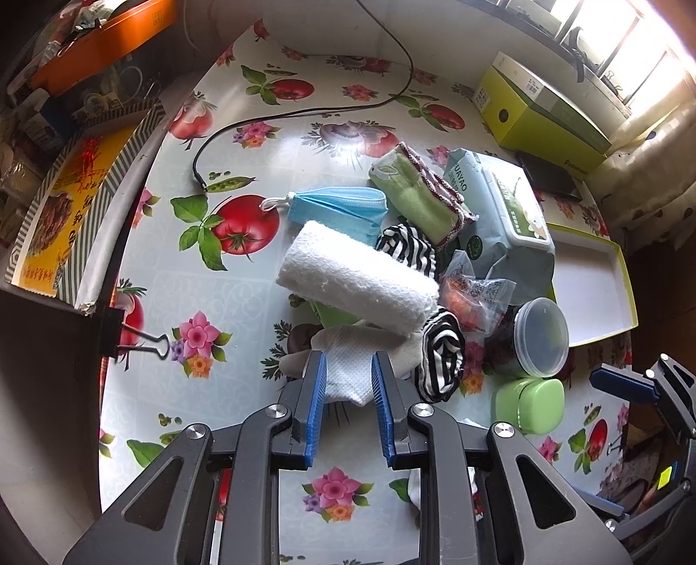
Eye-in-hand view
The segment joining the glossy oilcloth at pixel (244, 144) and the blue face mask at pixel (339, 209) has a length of 6.4 inches.
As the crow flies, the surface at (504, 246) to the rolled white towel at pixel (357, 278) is 5.5 inches.
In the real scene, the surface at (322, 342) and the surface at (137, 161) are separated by 14.2 inches, point to point.
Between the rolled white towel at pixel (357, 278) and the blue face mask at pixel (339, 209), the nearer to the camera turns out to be the rolled white towel.
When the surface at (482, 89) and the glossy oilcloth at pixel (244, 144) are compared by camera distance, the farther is the surface at (482, 89).
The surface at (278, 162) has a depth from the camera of 10.5 inches.
